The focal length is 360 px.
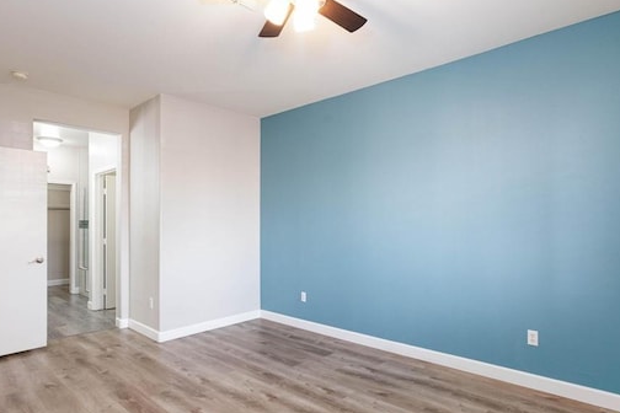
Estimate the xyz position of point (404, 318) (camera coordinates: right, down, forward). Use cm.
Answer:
(94, 112, 353)

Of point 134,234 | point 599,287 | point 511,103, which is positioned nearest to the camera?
point 599,287

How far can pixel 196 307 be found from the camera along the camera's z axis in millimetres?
4336

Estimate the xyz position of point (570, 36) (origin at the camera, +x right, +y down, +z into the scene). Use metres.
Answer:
(1.95, -1.27, 2.67)

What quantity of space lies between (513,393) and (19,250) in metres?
4.74

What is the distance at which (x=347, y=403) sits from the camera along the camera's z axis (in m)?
2.61

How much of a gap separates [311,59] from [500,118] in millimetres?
1700

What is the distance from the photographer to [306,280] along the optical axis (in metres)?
4.46

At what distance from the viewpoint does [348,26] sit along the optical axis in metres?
2.21

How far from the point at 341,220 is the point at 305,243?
636mm

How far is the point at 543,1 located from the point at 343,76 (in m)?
1.75

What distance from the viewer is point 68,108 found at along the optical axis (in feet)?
13.9

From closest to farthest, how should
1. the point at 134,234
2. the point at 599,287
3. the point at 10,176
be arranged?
the point at 599,287, the point at 10,176, the point at 134,234

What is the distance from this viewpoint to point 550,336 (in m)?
2.68

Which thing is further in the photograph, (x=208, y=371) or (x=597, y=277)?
(x=208, y=371)

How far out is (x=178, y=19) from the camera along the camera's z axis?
2613 millimetres

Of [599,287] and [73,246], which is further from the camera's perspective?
[73,246]

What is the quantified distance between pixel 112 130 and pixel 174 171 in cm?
111

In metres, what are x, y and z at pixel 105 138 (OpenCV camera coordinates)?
(-2.91, -0.96, 5.32)

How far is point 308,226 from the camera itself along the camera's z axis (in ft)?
14.7

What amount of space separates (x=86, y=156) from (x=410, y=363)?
23.3 ft

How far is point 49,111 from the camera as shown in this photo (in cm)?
412

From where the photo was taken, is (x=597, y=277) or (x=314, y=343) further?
(x=314, y=343)
